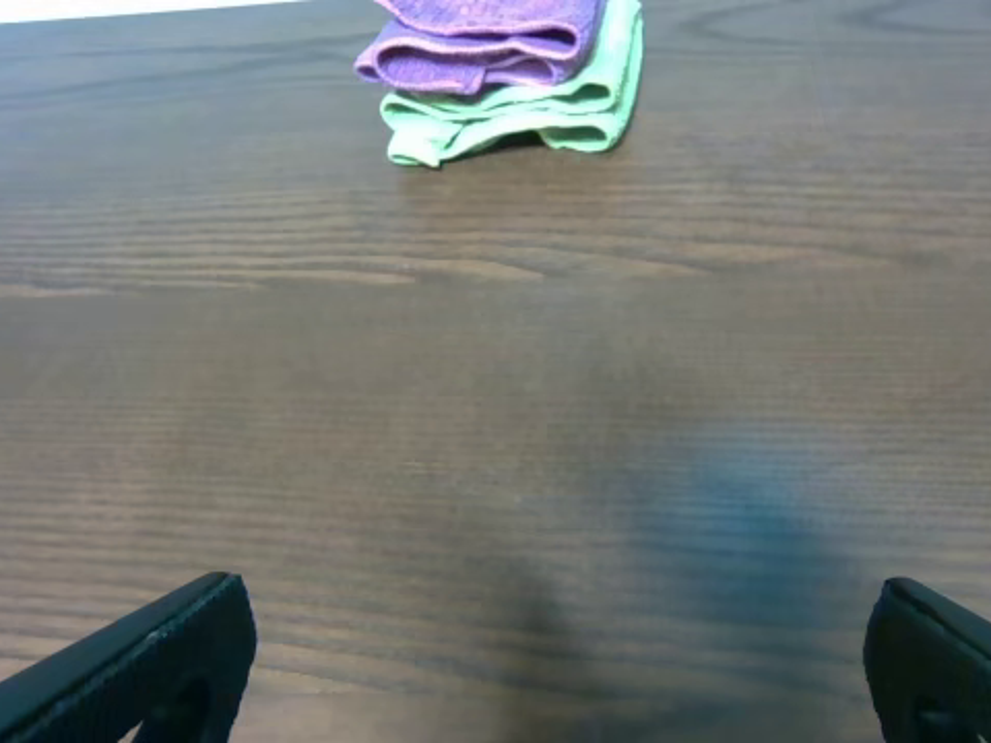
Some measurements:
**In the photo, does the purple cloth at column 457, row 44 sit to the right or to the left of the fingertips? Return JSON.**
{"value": "left"}

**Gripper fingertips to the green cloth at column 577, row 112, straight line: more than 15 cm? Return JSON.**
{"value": true}

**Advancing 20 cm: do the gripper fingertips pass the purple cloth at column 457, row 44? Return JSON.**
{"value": false}

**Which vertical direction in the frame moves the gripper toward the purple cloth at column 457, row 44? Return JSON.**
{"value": "up"}

